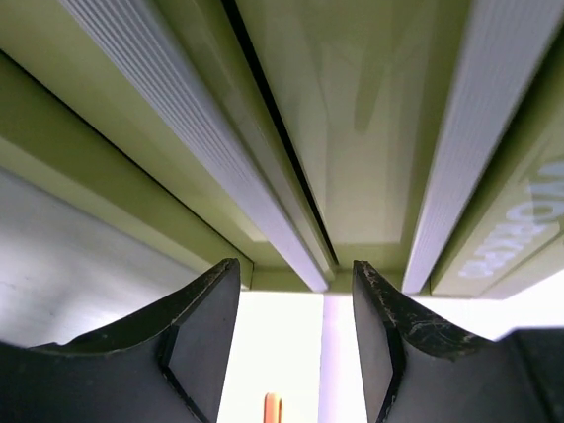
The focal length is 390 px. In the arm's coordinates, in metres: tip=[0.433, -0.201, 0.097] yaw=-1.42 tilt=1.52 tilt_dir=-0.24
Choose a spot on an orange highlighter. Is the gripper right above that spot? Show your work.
Orange highlighter: at (273, 403)
Where the gripper would land: (105, 271)
Error right in the picture ≈ 0.270 m
Error up in the picture ≈ -0.090 m
Picture right, in the arm's axes = (cos(yaw), sin(yaw)) = (cos(-1.42), sin(-1.42)) = (0.150, -0.989)
Picture up, in the arm's axes = (-sin(yaw), cos(yaw)) = (0.989, 0.150)
Move = error right · picture right + error up · picture up = 0.270 · (0.150, -0.989) + (-0.090) · (0.989, 0.150) = (-0.049, -0.281) m
New position = tip + move = (0.433, -0.201) + (-0.049, -0.281) = (0.384, -0.482) m
Distance to move = √((-0.049)² + (-0.281)²) = 0.285 m
Lined up (within 0.02 m)? 0.285 ≥ 0.02, so no
